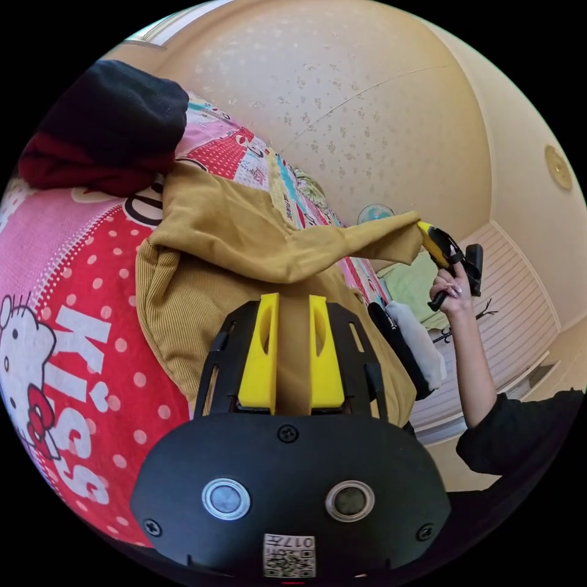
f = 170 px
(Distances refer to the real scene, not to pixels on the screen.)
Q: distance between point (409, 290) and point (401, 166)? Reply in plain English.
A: They're about 1.64 m apart.
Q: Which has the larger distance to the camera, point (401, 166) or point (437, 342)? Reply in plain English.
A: It's point (437, 342).
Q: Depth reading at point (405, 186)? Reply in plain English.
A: The camera is 1.44 m from point (405, 186).
